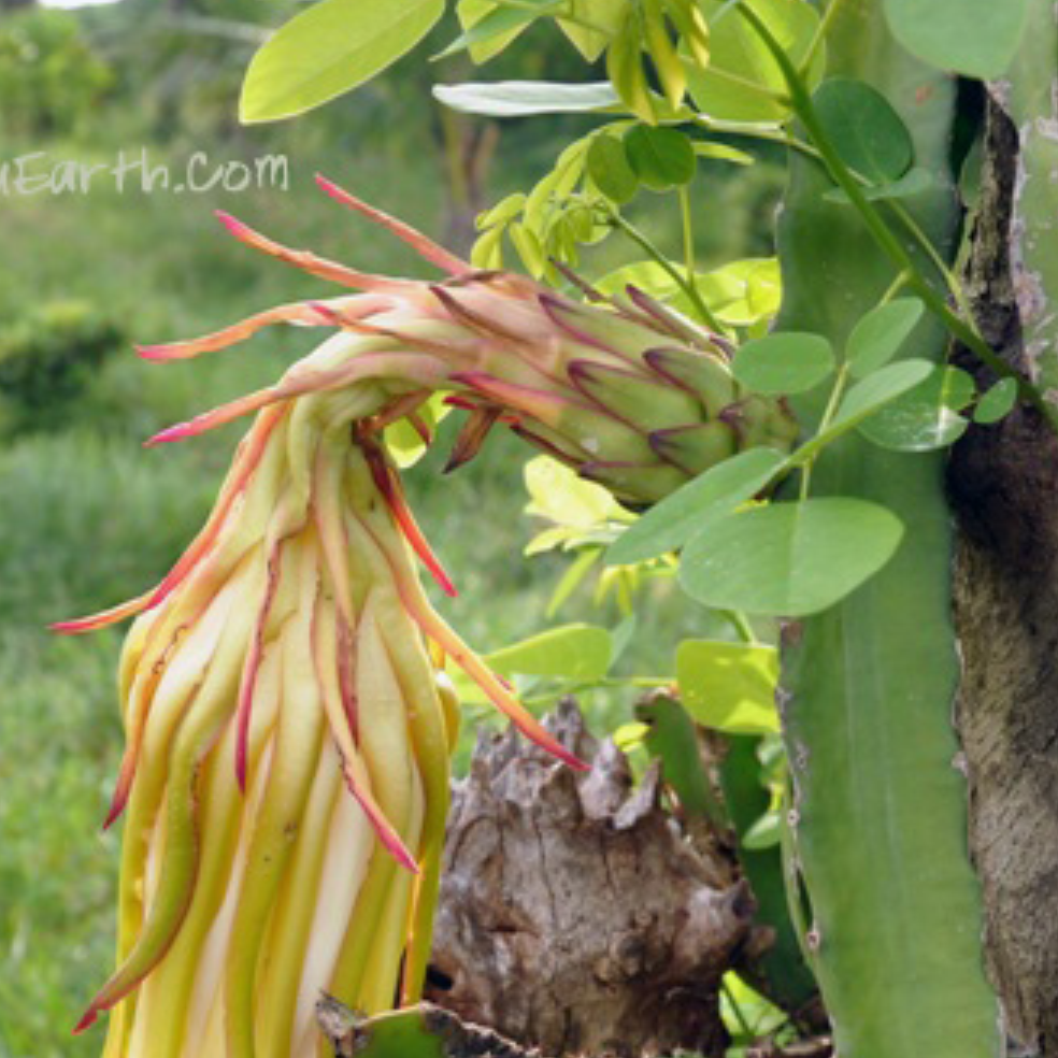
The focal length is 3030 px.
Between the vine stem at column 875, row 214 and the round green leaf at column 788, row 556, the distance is 0.075 m.
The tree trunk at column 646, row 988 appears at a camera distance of 0.765 m.
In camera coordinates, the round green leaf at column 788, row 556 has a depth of 0.560 m.
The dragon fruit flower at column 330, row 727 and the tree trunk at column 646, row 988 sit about 0.182 m from each other.
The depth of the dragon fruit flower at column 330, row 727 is 0.615 m.
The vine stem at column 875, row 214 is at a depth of 0.588 m.
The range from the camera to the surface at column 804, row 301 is 0.623 m.
